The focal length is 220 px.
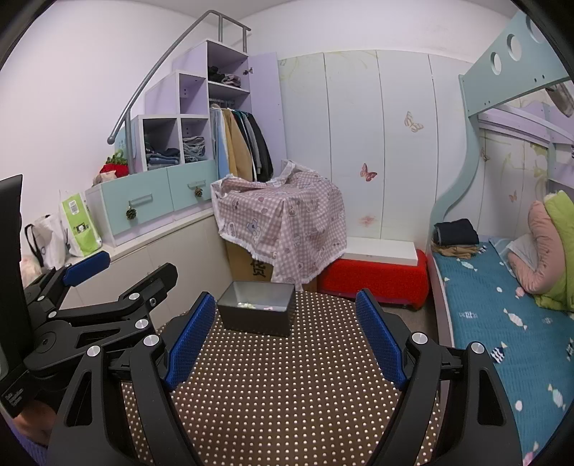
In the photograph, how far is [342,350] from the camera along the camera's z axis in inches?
13.89

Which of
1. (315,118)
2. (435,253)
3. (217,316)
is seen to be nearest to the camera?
(217,316)

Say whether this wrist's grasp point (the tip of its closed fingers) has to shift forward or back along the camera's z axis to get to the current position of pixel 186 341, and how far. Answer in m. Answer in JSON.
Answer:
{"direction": "back", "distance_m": 0.046}

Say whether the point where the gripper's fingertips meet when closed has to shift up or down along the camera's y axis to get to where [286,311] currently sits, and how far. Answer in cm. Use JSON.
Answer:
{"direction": "down", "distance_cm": 9.0}

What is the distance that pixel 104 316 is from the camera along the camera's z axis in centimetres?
8.5

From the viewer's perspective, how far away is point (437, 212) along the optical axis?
4.238 ft

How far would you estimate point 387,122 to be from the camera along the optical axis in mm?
1259

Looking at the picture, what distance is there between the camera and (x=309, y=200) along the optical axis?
1190mm

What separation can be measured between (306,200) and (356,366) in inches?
37.10

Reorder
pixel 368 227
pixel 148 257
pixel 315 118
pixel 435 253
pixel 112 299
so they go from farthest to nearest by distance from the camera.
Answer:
pixel 368 227 → pixel 315 118 → pixel 435 253 → pixel 148 257 → pixel 112 299

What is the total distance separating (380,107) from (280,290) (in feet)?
4.782

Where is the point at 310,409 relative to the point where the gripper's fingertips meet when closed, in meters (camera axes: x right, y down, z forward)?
(0.039, 0.210, 0.121)

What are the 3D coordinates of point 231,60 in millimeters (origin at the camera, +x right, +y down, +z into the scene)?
(-421, -1477, 1361)

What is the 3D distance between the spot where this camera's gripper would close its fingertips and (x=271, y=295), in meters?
0.318

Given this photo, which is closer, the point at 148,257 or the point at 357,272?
the point at 148,257

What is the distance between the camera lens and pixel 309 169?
62.72 inches

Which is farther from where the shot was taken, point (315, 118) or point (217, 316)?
point (315, 118)

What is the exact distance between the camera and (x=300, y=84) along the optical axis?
4.596ft

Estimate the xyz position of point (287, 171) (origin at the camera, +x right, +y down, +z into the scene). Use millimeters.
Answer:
(34, -497, 1575)

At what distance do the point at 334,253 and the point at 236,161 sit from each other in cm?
86.9

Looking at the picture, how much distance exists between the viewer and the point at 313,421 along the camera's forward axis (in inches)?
9.08

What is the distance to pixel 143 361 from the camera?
0.061 metres

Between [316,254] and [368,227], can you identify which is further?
[368,227]

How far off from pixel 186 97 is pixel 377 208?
5.214 ft

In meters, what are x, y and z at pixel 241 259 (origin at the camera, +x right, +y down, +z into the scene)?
(-0.242, 0.121, 1.288)

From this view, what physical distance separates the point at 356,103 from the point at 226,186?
107.8 cm

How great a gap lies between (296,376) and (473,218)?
5.422 ft
